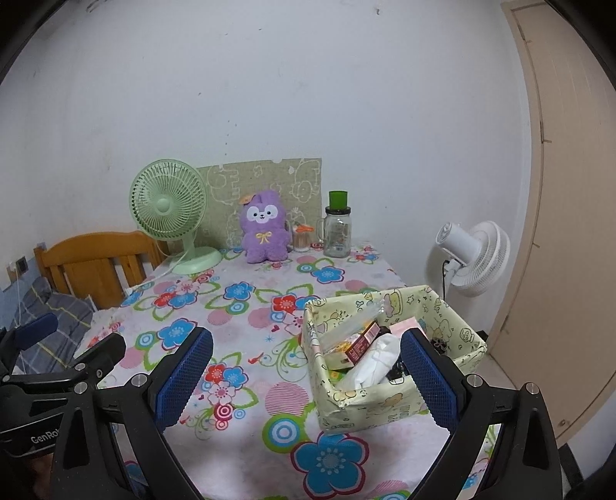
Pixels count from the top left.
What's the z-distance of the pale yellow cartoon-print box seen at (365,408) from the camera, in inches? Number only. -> 7.2
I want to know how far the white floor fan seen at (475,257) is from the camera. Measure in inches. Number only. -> 25.8
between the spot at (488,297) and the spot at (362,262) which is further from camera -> spot at (488,297)
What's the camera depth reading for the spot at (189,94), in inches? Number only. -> 21.8
